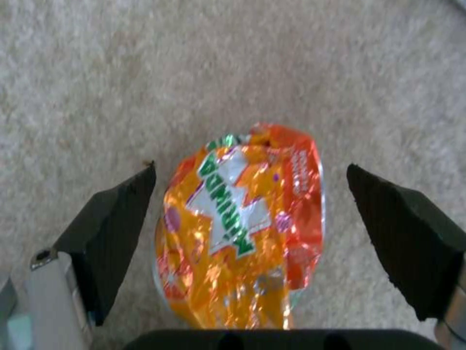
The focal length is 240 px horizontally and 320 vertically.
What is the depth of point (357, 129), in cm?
15.4
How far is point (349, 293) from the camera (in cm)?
16.4
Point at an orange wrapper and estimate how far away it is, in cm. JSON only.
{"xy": [240, 236], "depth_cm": 11.8}
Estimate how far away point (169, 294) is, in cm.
10.7
